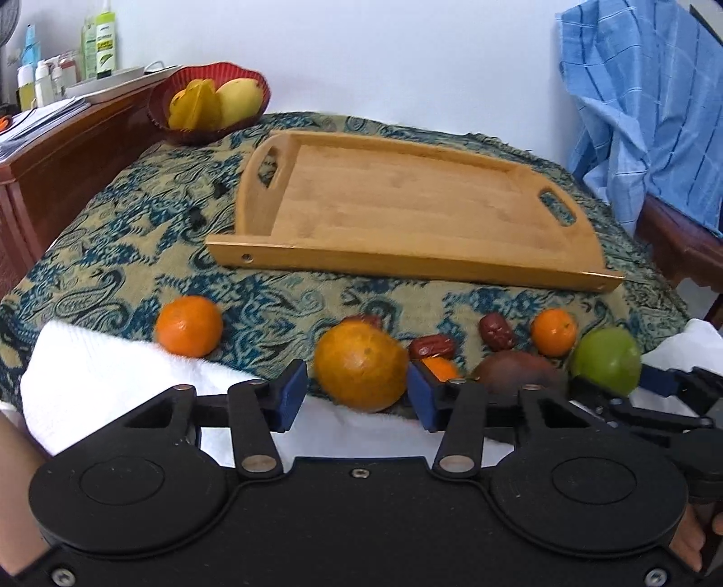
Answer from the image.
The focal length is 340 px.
Input: Find the distance between the wooden tray at (407, 267) and the camera.
A. 20.2 inches
B. 41.7 inches
C. 4.7 inches
D. 9.7 inches
Output: D.
Input: Need depth of the patterned cloth at (127, 235) from the camera.
A. 3.7 inches
B. 2.2 inches
C. 10.4 inches
D. 6.2 inches
Output: C.
Input: Give the depth of pixel (117, 249) relative to the camera.
A. 17.3 inches
B. 29.8 inches
C. 10.0 inches
Output: C.
Input: Under 3.7 inches from the camera, pixel (419, 483)?
A. No
B. Yes
Output: B.
Input: From the viewpoint of this shot, is pixel (288, 271) under 5 inches away?
A. Yes
B. No
Output: B.
